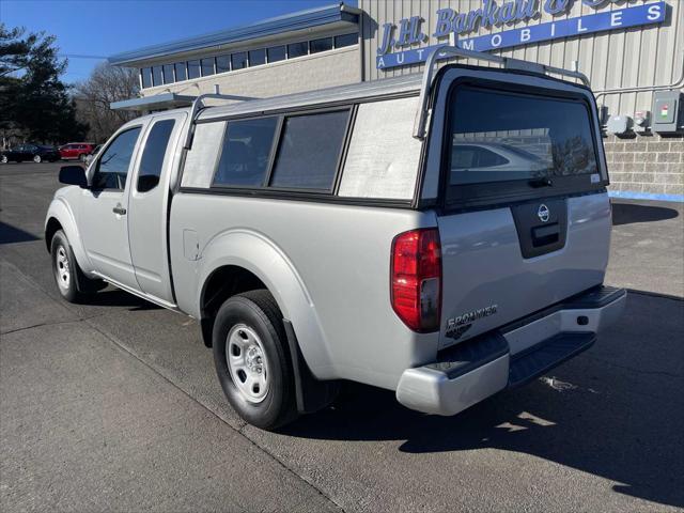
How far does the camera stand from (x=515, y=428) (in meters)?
3.46

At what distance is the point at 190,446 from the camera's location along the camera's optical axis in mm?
3260

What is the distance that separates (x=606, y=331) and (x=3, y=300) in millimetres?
6372

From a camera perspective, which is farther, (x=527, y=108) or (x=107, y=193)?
(x=107, y=193)

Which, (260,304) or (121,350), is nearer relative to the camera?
(260,304)

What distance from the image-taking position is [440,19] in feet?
52.0

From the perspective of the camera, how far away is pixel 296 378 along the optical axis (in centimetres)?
306

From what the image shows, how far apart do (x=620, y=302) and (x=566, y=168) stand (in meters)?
0.96

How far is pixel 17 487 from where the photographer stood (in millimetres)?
2883

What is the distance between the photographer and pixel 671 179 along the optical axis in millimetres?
12664

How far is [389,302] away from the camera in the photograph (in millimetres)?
2611

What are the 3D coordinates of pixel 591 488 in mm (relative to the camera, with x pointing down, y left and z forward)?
(1196, -1284, 2850)

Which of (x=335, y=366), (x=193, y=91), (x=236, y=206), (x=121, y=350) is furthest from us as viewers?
(x=193, y=91)

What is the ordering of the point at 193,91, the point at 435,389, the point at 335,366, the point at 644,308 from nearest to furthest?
1. the point at 435,389
2. the point at 335,366
3. the point at 644,308
4. the point at 193,91

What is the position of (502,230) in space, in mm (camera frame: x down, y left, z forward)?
(-135, -829, 2855)

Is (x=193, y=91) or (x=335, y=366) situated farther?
(x=193, y=91)

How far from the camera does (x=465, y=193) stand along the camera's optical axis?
276cm

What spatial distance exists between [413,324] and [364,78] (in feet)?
58.0

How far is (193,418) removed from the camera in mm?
3580

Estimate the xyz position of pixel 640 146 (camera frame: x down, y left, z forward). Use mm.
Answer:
(-2553, -6961, 12906)

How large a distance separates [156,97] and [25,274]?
17.9 m

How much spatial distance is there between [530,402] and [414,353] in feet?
5.31

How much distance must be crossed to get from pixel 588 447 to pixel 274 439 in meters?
1.85
